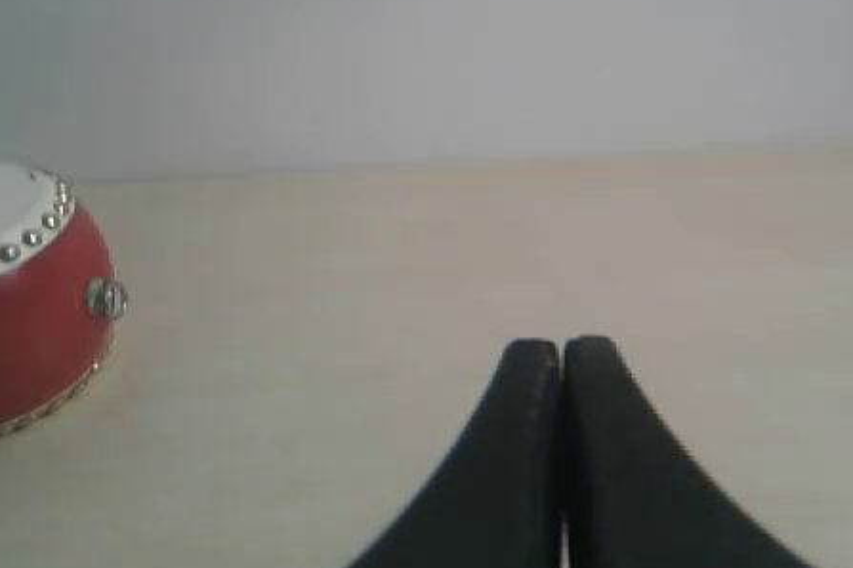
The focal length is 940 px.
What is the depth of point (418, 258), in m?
0.576
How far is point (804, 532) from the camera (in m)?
0.398
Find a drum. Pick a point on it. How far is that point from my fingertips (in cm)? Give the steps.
Where the fingertips would meet: at (557, 413), depth ≈ 12.0 cm
Drum: at (16, 309), depth ≈ 44.6 cm
Forward = object depth - fingertip depth = 44.6 - 12.0 = 32.6 cm
Right of the fingertips ≈ -25.0 cm
Down from the fingertips ≈ 4.1 cm
Straight-line distance = √(forward² + right² + down²) = √(32.6² + (-25.0)² + 4.1²) = 41.3 cm
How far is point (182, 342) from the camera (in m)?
0.515
